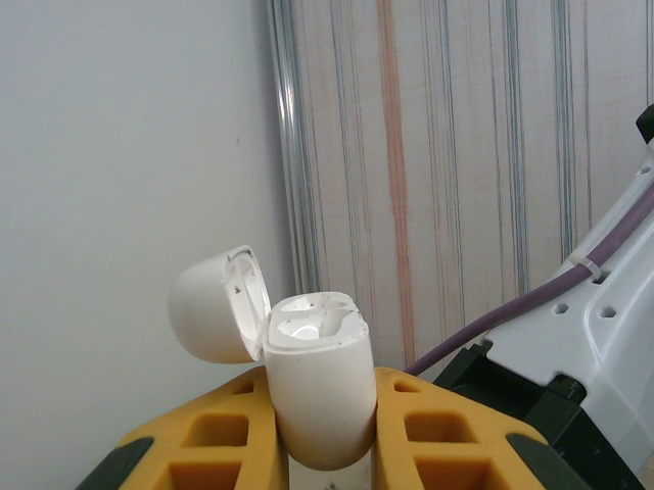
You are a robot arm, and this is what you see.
Q: Based on this photo, what's the distance between the lid at (208,306) and the white charging case at (319,392)? Answer in a sentence.
A: The distance of the lid at (208,306) from the white charging case at (319,392) is about 2.6 centimetres.
Q: quick check: pixel (201,104) or the white charging case at (319,392) closer to cam? Answer in a sentence.
A: Of the two, pixel (201,104) and the white charging case at (319,392), the one nearest the camera is the white charging case at (319,392).
Q: How much distance separates the camera from the lid at (208,306)? Answer in a sentence.
A: The depth at the lid at (208,306) is 7.7 centimetres.
Q: Distance of pixel (545,78) from camera < 50 centimetres? Answer yes or no.
A: no
Q: Find out if pixel (101,335) is farther than 37 centimetres from the camera
Answer yes or no.
A: yes
